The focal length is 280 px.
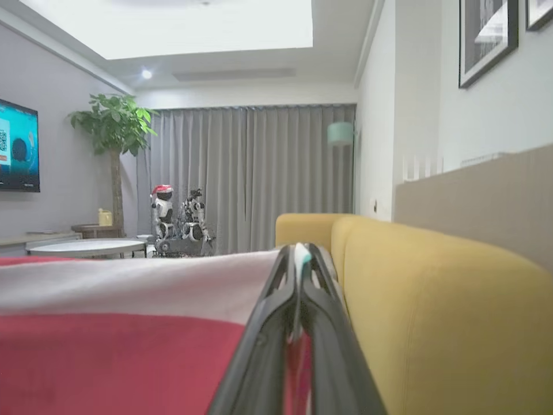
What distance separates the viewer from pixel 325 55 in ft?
10.63

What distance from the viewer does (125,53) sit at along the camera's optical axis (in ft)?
10.61

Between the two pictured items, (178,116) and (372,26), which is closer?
(372,26)

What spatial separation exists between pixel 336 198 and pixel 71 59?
10.931 feet

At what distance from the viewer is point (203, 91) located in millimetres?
4060

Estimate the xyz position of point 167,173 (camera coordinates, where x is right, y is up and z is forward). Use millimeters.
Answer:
(-1524, 468, 4159)

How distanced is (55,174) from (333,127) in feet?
9.55

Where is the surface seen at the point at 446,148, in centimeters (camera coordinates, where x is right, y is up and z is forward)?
(100.5, 34.7, 163.1)

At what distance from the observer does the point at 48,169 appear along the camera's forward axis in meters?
2.84

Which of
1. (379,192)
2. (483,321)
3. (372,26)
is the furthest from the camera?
(372,26)

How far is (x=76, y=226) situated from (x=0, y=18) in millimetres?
1790

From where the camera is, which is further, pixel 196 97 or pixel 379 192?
pixel 196 97

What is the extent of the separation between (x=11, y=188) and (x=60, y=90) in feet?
3.85

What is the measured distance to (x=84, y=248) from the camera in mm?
2040

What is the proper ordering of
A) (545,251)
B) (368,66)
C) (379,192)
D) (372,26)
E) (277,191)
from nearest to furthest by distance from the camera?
1. (545,251)
2. (379,192)
3. (372,26)
4. (368,66)
5. (277,191)

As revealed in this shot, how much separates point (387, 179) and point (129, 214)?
339.0cm

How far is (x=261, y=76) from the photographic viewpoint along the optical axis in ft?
12.66

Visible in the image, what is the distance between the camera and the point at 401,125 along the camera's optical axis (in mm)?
1800

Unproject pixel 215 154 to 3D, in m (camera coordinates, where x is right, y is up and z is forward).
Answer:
(-0.837, 0.725, 4.075)

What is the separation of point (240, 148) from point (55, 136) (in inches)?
78.92

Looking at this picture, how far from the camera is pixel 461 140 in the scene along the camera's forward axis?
145.4 centimetres

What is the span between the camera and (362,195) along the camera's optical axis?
3003 millimetres
